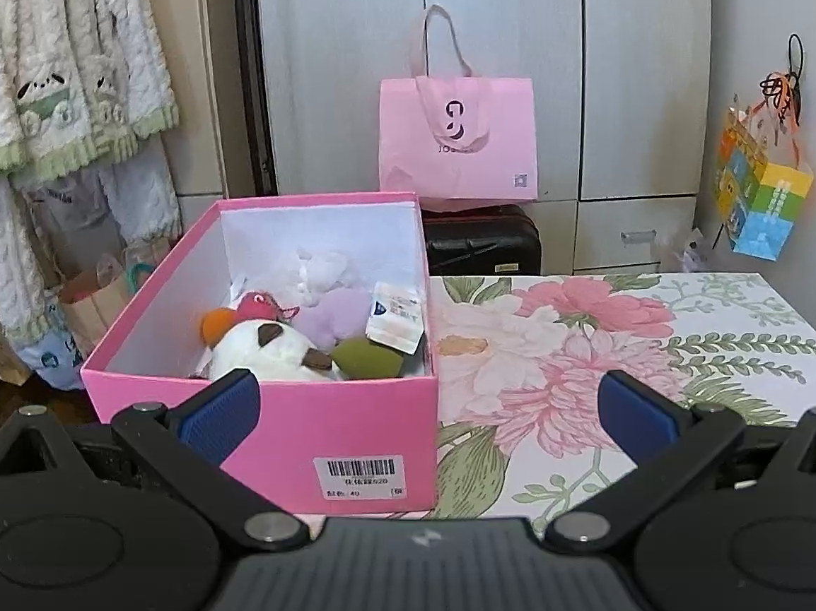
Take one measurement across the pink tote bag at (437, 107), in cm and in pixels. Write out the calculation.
Actual size ≈ 30.8 cm
Opposite edges: (379, 110), (533, 104)
Apparent size = √((533 − 379)² + (110 − 104)²) = 154 px
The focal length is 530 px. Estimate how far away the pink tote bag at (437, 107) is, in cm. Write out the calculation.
Depth = focal length × actual size ÷ apparent size = 530 × 30.8 ÷ 154 = 106.0 cm
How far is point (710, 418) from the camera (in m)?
0.086
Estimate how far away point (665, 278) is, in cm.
56.3
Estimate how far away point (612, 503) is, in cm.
6.2
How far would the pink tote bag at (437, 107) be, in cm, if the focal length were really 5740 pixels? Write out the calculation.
Depth = focal length × actual size ÷ apparent size = 5740 × 30.8 ÷ 154 = 1148.0 cm
